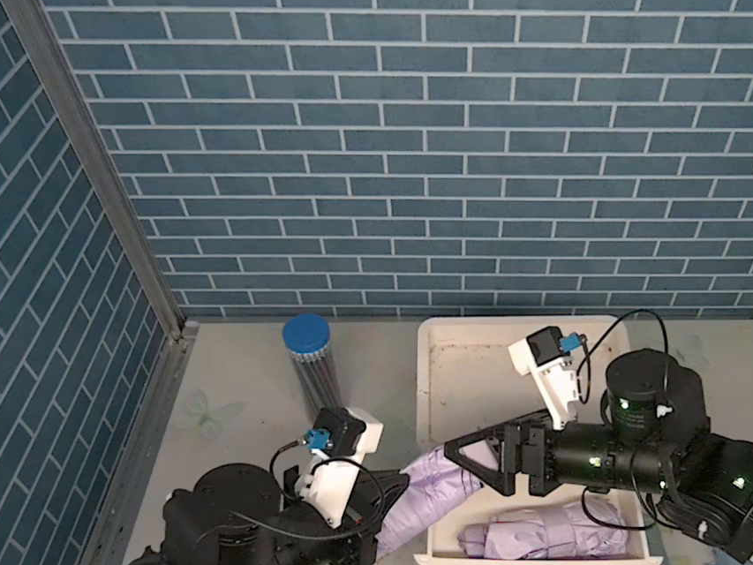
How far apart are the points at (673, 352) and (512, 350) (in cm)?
68.8
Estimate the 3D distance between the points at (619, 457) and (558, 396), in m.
0.08
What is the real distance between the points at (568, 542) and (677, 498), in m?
0.25
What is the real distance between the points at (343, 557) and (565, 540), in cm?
29.0
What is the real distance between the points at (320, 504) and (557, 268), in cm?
77.1
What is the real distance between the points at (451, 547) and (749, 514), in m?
0.39
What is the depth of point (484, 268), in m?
1.19
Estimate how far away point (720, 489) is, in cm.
49.0
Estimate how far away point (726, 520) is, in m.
0.48
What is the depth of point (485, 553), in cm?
71.3
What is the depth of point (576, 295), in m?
1.23
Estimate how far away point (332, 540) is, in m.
0.53
